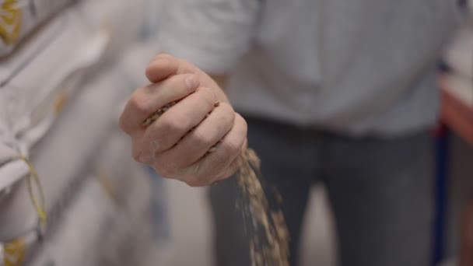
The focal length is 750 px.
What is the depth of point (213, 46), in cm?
116.9
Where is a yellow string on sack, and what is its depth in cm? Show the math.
Pixel: (40, 187)
Opposite edges: (26, 157), (44, 224)
Size in pixels = sqrt((44 - 26)**2 + (224 - 157)**2) = 69 px
True size ~ 8.0 cm
Depth = focal length * true size / size in pixels = 750 * 8.0 / 69 = 87.0 cm
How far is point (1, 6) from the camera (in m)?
0.810
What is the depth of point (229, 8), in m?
1.159
